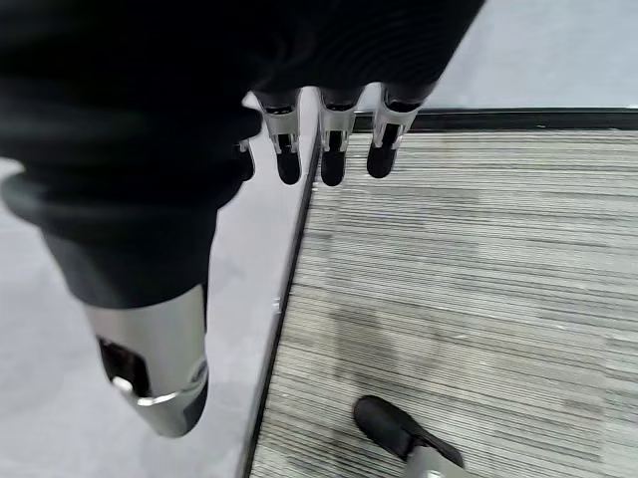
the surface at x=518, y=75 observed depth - 0.565 m
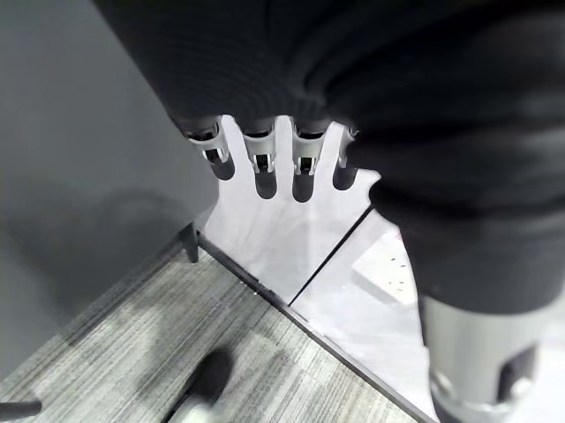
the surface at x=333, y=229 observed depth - 0.393 m
